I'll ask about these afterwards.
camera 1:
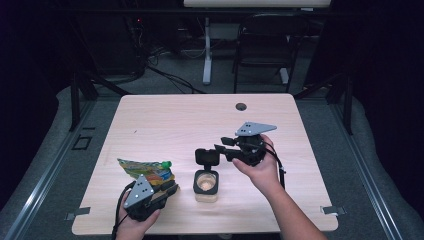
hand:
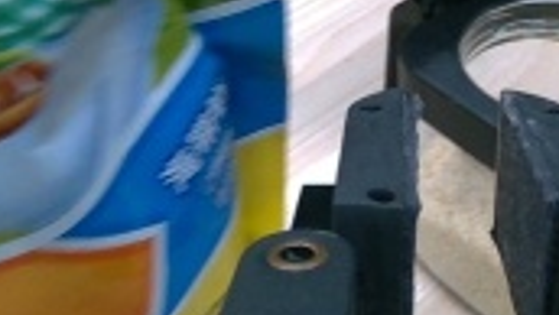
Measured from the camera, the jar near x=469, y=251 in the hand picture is twenty centimetres away.
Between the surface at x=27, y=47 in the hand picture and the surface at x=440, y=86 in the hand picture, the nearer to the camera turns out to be the surface at x=27, y=47 in the hand picture.
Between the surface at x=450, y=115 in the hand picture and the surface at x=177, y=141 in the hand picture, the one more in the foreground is the surface at x=177, y=141 in the hand picture.
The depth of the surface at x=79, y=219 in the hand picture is ten centimetres.
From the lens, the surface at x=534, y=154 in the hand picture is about nine centimetres away.
